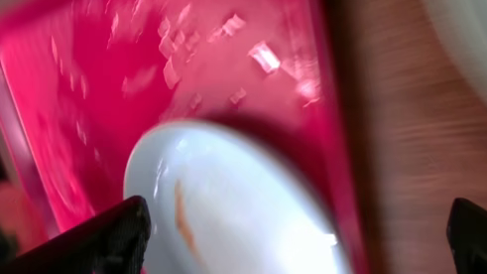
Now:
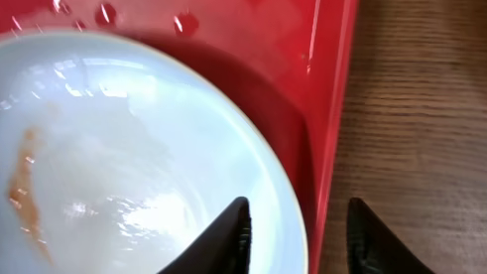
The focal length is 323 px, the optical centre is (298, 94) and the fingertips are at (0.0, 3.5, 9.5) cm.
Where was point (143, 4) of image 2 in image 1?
[211, 92]
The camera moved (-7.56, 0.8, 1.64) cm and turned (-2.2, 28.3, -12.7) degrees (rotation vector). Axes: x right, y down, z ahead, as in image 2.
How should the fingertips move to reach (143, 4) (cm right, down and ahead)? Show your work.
Match in image 1: (211, 92)
Lens distortion: small
Corrected for the turn = (211, 92) rotated by (2.2, -28.3, 12.7) degrees = (0, 29)
Disparity in x = 0 - 143 = -143 px
Pixels from centre = 0 - 298 = -298 px
Depth = (focal length * move right - pixels from centre * move ahead) / disparity = (323 * (-7.56) - (-298) * 1.64) / (-143) = (-2441.88 - (-488.72)) / (-143) = -1953.16 / (-143) = 13.7 cm
Right of the camera = (x - centre x) * depth / focal length = (143 - 298) * 13.7 / 323 = -6.6 cm
Down from the camera = (y - centre y) * depth / focal length = (4 - 94) * 13.7 / 323 = -3.8 cm
From the fingertips = (right, down, depth) - fingertips = (-6.6, -3.8, 13.7) - (0.0, 3.5, 9.5) = (-6.6, -7.3, 4.2) cm
Between the fingers? no
